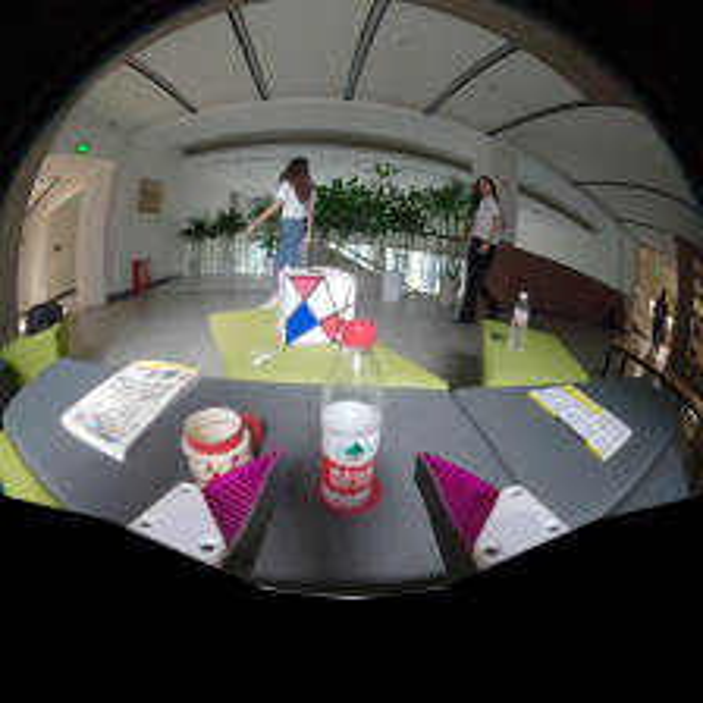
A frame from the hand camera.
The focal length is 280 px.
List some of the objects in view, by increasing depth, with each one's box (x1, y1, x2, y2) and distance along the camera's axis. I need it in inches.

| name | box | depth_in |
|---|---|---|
| plastic water bottle | [317, 320, 383, 515] | 9.5 |
| red and beige mug | [182, 408, 260, 486] | 11.9 |
| colorful geometric box | [279, 267, 358, 345] | 30.5 |
| green chair | [210, 308, 449, 392] | 31.3 |
| green chair | [480, 320, 590, 386] | 35.2 |
| plastic water bottle | [508, 292, 530, 352] | 36.7 |
| green potted plant | [430, 179, 471, 304] | 130.1 |
| framed wall picture | [138, 179, 163, 213] | 132.7 |
| red fire extinguisher box | [132, 260, 151, 292] | 139.2 |
| green potted plant | [179, 213, 213, 276] | 192.7 |
| green potted plant | [213, 207, 245, 276] | 193.7 |
| green potted plant | [251, 195, 282, 276] | 205.2 |

